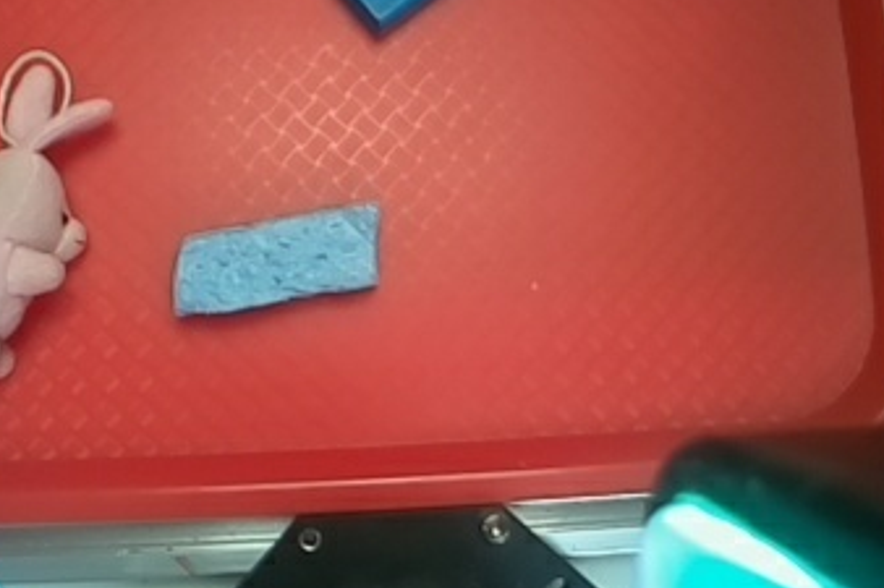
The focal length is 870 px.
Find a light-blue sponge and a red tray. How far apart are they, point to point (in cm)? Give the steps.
Light-blue sponge: pixel (278, 260), depth ≈ 27.0 cm
Red tray: pixel (697, 280), depth ≈ 29.3 cm
Difference in the image plane ≈ 14.1 cm
Depth difference = 29.3 − 27.0 = 2.3 cm
Distance = √(difference in the image plane² + depth difference²) = √(14.1² + 2.3²) = 14.3 cm
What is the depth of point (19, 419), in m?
0.285
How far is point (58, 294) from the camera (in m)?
0.288
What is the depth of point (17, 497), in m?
0.266
